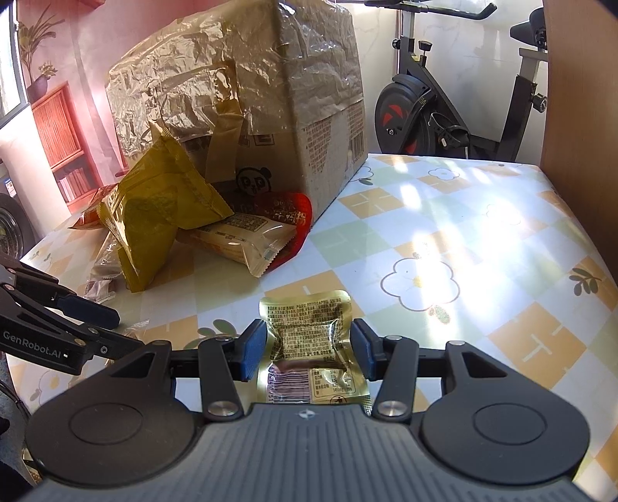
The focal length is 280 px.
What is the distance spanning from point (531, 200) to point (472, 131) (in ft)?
3.480

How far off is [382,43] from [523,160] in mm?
929

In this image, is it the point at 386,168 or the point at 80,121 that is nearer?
the point at 386,168

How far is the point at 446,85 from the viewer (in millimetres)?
1090

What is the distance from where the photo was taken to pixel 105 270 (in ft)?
0.804

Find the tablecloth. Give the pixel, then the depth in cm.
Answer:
[443, 231], 23.7 cm

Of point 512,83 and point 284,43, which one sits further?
point 512,83

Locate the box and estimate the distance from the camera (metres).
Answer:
(251, 97), 0.205 metres

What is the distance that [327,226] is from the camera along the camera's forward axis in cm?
27.2

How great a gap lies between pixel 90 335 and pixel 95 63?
104.7cm

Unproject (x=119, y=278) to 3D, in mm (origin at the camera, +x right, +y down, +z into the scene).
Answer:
(-202, 26, 266)

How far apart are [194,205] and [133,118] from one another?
0.567ft

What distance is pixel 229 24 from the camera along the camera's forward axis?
6.54 inches

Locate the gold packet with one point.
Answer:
[309,336]

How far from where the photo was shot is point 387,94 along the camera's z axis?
3.733 ft

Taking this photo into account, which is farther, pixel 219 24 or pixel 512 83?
pixel 512 83

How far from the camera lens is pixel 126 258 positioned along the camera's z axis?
236mm

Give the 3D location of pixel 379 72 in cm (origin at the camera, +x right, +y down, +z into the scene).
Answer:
(38.9, -96.5, 127.0)

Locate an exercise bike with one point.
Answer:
[443, 112]

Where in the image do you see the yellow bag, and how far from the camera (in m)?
(155,220), 0.227 m

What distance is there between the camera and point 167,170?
23.9cm

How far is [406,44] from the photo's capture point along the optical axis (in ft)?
2.862
